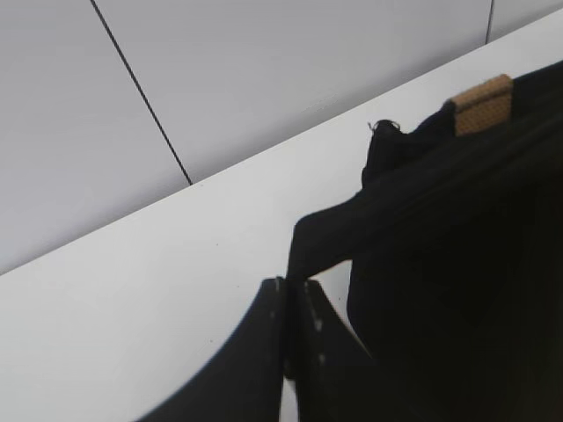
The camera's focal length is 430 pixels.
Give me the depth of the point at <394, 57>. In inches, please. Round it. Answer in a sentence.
Measured from the camera, the point at <394, 57> is 20 in away.
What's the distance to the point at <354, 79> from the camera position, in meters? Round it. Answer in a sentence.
From the viewpoint of this photo, the point at <354, 79> is 0.49 m away.
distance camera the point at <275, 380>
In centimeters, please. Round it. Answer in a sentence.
The estimated depth of the point at <275, 380> from the camera is 7 cm.
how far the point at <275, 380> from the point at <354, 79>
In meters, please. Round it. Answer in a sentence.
The direct distance between the point at <275, 380> and the point at <354, 79> works out to 0.46 m.
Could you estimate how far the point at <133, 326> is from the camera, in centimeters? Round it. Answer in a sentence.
The distance from the camera to the point at <133, 326> is 35 cm.
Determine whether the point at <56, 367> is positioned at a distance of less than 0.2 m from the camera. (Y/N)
N.
